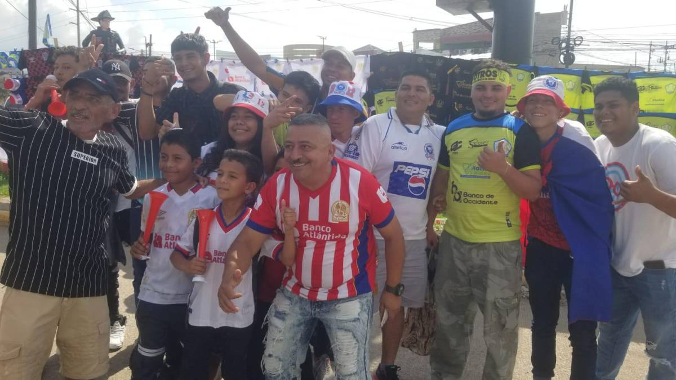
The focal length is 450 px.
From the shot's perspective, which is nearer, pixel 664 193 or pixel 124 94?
pixel 664 193

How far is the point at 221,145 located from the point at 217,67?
6558 mm

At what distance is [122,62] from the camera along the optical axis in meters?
4.11

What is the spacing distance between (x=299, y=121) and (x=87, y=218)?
1371 millimetres

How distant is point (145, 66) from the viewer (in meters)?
3.49

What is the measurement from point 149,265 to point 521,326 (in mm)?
3350

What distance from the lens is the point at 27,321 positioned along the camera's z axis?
2459 millimetres

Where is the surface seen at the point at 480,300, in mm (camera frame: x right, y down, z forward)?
(942, 735, 2965)

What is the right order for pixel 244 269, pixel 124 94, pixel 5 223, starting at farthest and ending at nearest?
1. pixel 5 223
2. pixel 124 94
3. pixel 244 269

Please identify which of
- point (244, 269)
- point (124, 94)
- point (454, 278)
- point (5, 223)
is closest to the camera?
point (244, 269)

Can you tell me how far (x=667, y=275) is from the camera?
273 centimetres

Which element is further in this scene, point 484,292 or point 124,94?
point 124,94

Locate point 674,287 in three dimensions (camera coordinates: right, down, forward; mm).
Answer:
(2051, 594, 2727)

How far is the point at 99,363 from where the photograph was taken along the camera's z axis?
8.95 ft

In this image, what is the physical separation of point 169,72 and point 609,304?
357cm

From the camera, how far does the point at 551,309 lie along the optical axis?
2918mm

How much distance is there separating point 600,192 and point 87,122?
3.11 m

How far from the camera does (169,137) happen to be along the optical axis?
9.59ft

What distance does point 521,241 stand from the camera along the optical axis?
3.03 meters

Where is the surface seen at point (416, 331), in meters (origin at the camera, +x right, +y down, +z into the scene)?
(0.61, 1.09, 3.46)

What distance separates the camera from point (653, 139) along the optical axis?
9.00ft

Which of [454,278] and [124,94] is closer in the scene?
[454,278]

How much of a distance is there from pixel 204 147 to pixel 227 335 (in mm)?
1299
